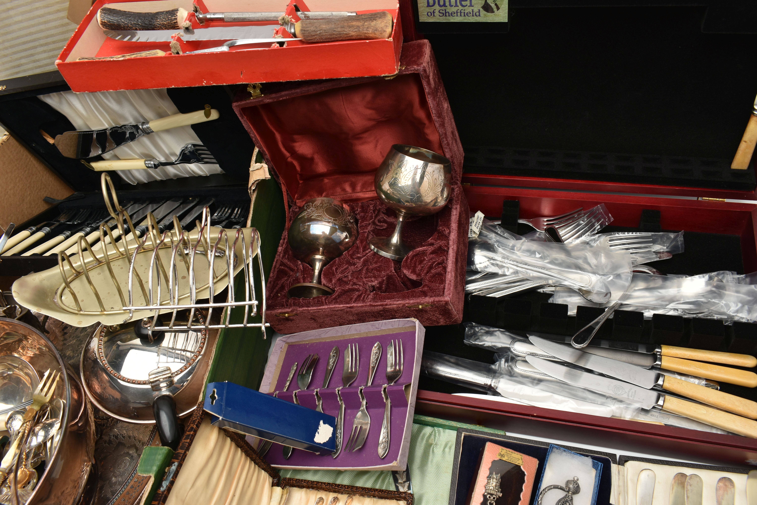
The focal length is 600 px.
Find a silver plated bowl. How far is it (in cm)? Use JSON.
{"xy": [133, 368], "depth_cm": 63.4}
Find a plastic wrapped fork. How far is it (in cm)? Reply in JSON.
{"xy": [551, 263], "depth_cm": 71.8}
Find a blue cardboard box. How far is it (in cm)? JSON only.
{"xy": [269, 417], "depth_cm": 53.5}
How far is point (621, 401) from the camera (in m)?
0.634
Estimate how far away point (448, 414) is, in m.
0.643
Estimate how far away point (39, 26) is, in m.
0.896
